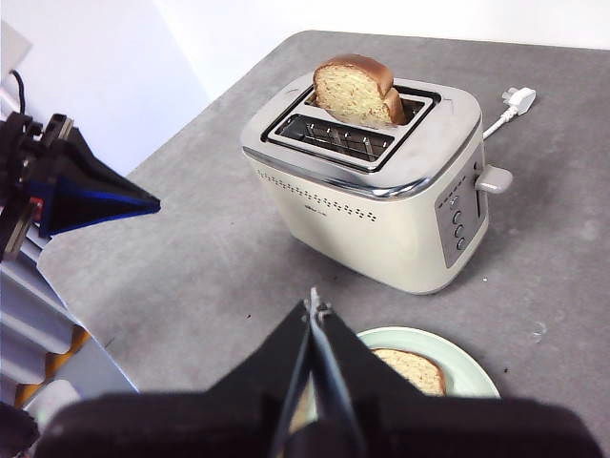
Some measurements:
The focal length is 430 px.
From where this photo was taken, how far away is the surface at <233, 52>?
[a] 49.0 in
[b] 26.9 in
a

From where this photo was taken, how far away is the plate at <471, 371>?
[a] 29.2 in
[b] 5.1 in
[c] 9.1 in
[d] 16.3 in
d

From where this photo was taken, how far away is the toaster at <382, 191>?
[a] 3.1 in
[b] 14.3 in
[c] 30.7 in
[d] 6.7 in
b

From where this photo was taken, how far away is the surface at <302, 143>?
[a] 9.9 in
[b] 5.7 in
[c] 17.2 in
c

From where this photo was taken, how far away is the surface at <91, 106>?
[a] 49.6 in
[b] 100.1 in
a

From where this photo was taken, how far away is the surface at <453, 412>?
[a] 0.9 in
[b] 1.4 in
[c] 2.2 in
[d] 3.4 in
c

